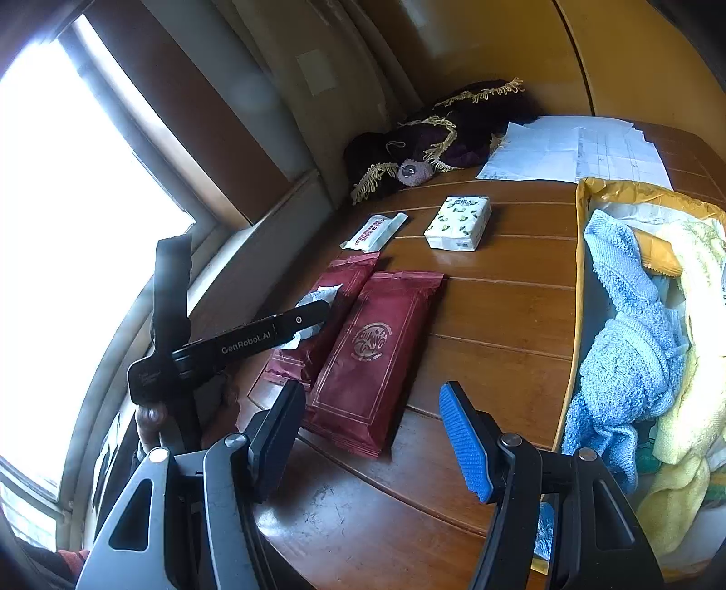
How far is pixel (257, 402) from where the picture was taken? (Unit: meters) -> 0.282 m
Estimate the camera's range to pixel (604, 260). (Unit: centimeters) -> 12.3 cm
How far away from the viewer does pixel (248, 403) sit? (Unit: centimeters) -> 28.9 cm
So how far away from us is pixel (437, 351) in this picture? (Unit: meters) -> 0.216 m
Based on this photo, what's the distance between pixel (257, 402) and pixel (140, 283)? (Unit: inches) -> 12.0 in
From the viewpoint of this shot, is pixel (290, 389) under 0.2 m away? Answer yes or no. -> Yes
